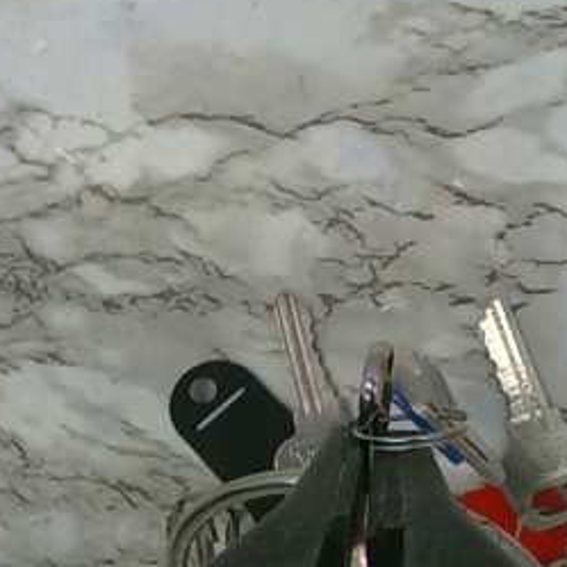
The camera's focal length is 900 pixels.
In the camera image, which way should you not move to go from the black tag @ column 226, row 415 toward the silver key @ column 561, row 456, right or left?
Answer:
left
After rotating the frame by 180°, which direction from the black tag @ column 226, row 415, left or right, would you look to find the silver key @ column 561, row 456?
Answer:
left
